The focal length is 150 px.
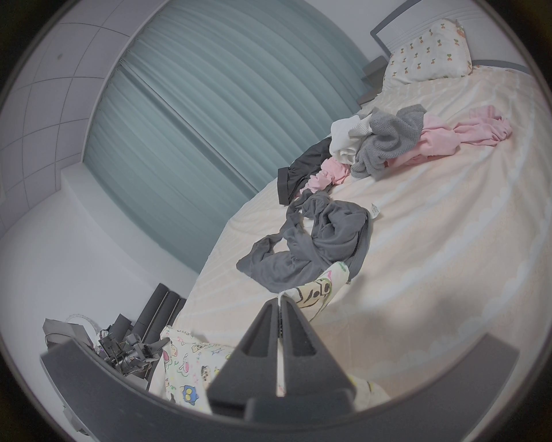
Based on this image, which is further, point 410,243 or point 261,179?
point 261,179

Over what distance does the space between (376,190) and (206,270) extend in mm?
827

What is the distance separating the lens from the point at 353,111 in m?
1.086

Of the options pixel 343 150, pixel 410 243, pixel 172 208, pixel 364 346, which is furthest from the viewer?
pixel 172 208

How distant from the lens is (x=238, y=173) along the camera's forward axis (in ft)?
4.494

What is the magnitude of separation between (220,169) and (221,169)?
0.056ft

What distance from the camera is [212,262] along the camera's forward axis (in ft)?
2.513

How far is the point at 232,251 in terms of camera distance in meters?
0.630

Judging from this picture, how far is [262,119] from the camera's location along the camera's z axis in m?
1.137

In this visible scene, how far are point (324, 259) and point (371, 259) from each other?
65 millimetres

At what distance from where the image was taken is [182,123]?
1116 millimetres

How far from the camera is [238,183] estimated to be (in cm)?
142.6

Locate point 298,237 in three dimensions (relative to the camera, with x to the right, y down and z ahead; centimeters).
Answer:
(3.5, 2.5, 22.6)

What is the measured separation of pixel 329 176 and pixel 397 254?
10.60 inches

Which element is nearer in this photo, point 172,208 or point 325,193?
point 325,193

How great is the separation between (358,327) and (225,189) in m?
1.535

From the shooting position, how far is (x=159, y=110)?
39.87 inches

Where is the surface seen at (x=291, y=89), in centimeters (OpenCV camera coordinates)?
(13.2, -111.4, 100.2)

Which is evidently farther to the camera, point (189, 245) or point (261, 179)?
point (189, 245)

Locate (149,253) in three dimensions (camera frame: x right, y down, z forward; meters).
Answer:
(-1.776, 0.459, 1.672)

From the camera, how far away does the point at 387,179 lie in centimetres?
24.1

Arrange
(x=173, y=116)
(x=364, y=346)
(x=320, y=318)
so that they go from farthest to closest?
(x=173, y=116) > (x=320, y=318) > (x=364, y=346)

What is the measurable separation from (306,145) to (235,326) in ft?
4.520
